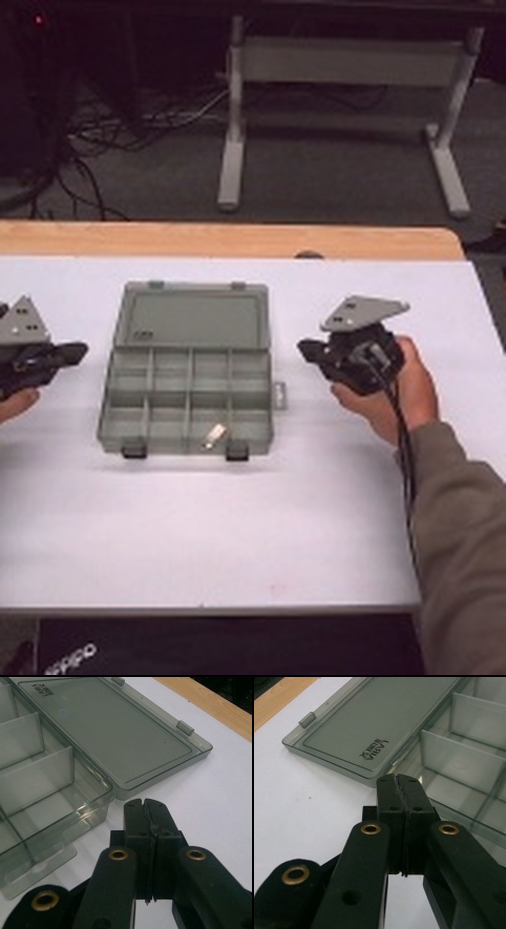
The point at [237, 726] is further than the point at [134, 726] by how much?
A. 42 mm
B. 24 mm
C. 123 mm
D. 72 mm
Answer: D. 72 mm
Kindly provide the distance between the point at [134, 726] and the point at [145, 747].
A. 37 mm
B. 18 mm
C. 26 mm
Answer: A. 37 mm
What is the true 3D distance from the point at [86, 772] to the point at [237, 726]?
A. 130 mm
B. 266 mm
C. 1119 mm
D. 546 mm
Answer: B. 266 mm
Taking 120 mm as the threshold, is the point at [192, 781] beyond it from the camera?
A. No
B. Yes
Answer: B. Yes
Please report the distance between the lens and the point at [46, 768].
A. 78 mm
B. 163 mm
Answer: B. 163 mm
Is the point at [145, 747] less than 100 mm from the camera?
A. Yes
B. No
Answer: B. No
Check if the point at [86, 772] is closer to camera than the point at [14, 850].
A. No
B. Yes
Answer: A. No
